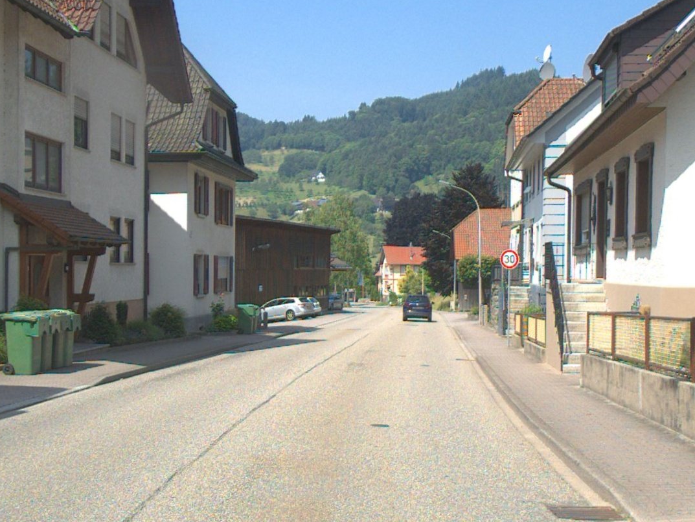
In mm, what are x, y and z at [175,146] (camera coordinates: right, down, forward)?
(-6373, -4027, 38617)

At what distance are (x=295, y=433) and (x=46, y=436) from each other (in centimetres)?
275

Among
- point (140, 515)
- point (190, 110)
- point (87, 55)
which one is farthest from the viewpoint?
point (190, 110)

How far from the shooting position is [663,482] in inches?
335

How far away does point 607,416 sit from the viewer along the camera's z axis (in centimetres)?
1304

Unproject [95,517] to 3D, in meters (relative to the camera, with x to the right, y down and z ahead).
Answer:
(-1.73, 1.67, 7.08)

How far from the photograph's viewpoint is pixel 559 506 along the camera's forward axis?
8.03 meters

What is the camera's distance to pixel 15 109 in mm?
22599

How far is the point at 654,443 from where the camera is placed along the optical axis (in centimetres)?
1083

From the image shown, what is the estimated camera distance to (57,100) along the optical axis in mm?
24827

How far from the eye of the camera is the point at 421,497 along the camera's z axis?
26.9ft

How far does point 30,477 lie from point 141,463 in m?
1.09

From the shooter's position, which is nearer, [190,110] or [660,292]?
[660,292]

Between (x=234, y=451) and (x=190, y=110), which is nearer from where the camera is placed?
(x=234, y=451)

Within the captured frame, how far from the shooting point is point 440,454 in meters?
10.5

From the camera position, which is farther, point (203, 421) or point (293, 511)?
point (203, 421)

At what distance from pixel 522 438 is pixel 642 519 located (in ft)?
14.4

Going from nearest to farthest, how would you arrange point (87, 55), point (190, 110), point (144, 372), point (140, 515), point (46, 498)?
point (140, 515)
point (46, 498)
point (144, 372)
point (87, 55)
point (190, 110)

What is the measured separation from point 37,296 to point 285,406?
10.0m

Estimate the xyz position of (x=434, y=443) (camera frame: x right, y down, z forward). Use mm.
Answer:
(943, 1885, 11307)

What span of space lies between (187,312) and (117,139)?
998cm

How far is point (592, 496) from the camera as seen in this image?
8541 mm

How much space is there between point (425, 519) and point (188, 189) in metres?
32.7
